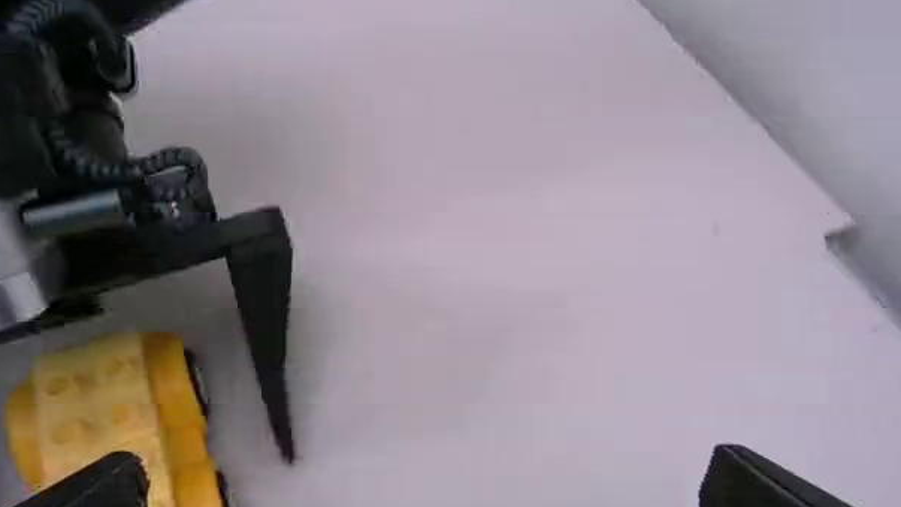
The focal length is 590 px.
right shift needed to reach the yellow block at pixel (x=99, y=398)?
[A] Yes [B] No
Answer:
B
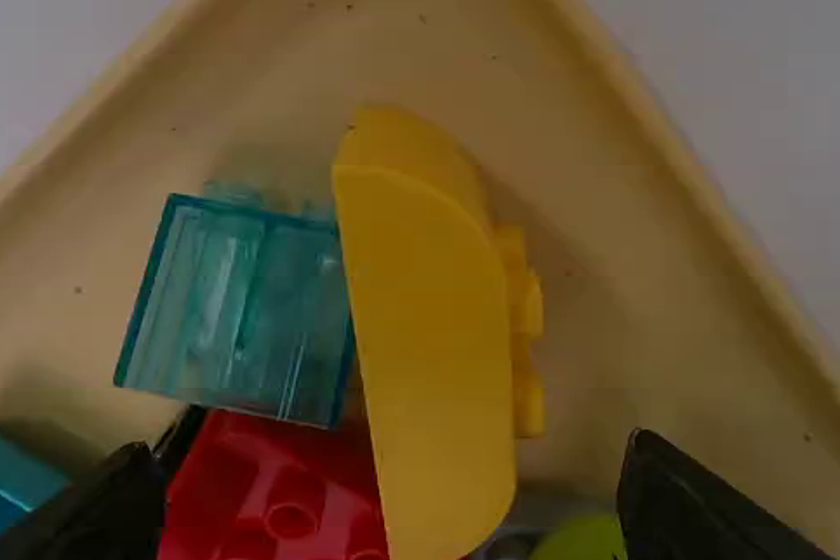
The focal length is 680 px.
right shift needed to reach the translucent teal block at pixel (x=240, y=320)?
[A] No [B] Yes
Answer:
A
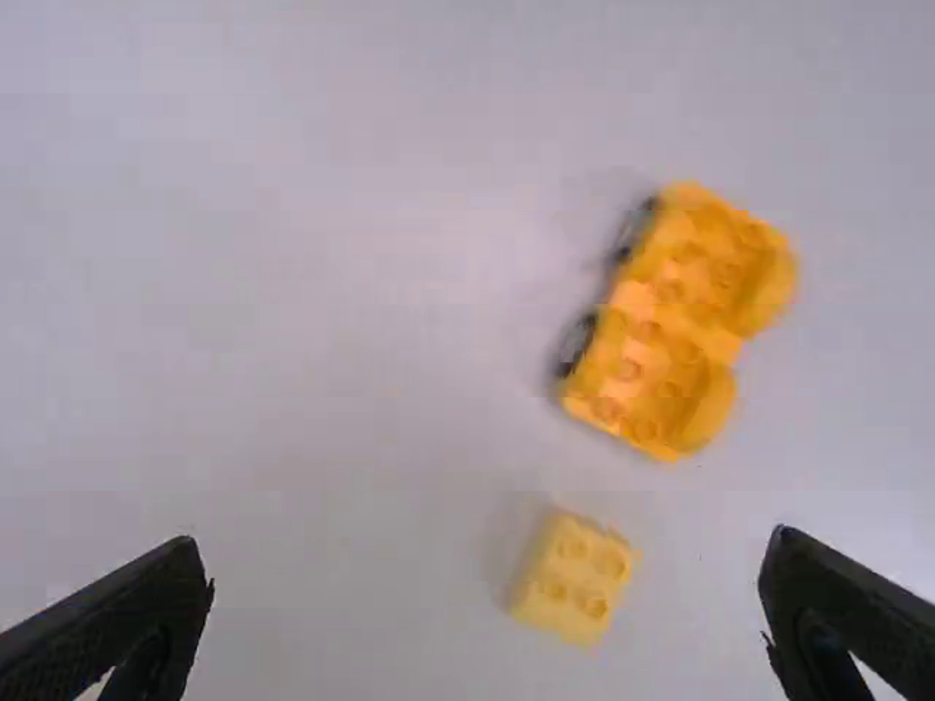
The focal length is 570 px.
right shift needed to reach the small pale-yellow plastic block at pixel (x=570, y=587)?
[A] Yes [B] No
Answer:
A
